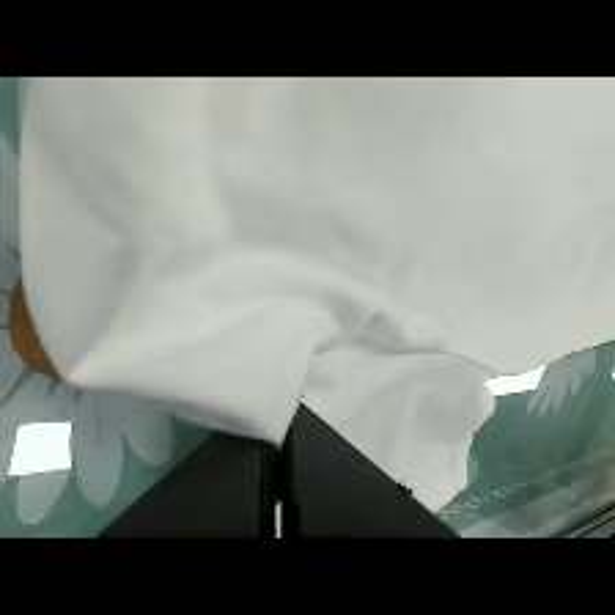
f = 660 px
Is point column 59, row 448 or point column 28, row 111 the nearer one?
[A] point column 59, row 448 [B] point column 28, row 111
B
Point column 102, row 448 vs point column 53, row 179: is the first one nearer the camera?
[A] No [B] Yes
A
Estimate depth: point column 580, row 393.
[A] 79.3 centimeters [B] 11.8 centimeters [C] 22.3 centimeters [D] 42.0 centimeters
D
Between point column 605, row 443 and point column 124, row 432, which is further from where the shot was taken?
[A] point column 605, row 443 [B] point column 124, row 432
A
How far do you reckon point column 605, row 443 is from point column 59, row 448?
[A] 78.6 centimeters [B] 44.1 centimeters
B
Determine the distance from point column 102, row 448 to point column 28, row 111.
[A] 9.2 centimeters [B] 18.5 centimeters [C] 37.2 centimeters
A
